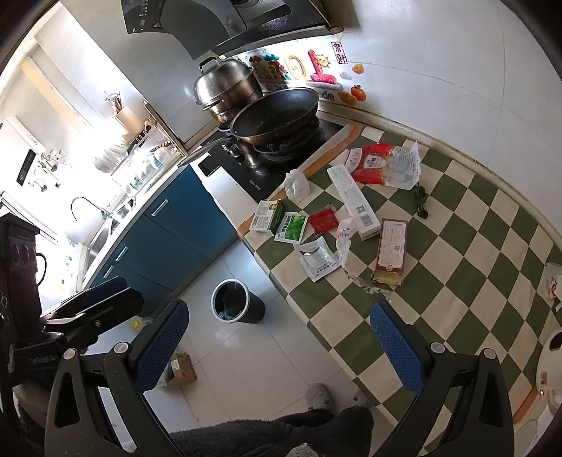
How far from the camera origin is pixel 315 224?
2.432 feet

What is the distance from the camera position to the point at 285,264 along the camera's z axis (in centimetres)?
72.9

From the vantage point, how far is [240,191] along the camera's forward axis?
94.7cm

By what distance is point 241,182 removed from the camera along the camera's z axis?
971 mm

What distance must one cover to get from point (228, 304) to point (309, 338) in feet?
1.669

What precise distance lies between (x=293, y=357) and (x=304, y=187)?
0.907m

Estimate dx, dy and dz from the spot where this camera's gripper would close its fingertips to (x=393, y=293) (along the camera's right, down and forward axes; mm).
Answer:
(303, 118, 407)

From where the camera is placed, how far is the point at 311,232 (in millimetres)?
739

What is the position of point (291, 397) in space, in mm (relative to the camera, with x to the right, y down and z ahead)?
(52, 884, 989)

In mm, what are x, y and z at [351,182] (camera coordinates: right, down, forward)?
(233, -183, 703)

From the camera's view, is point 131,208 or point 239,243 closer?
point 131,208

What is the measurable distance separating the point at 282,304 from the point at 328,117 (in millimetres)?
1074

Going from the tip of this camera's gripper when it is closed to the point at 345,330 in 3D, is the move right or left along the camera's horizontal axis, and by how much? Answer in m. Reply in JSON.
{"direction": "right", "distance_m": 0.177}

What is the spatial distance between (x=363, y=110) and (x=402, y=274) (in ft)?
2.327

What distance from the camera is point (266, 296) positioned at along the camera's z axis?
4.481 ft

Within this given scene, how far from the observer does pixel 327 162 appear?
83.3cm

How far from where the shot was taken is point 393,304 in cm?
52.6

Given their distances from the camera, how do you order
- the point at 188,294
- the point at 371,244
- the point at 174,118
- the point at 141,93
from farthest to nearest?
the point at 188,294 > the point at 174,118 > the point at 141,93 > the point at 371,244

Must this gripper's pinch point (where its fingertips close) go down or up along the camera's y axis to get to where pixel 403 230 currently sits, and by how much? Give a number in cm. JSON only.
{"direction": "up", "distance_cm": 5.5}

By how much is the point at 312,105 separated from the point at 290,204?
0.453m

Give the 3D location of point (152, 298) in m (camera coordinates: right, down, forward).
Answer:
(-0.991, 0.469, 1.448)

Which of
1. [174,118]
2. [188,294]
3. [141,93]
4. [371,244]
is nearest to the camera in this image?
[371,244]

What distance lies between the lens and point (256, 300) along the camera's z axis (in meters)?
1.223

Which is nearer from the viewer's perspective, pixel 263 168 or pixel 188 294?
pixel 263 168

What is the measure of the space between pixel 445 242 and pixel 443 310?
0.201m

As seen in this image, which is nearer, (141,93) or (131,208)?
(141,93)

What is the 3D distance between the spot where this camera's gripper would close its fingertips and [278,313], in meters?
1.224
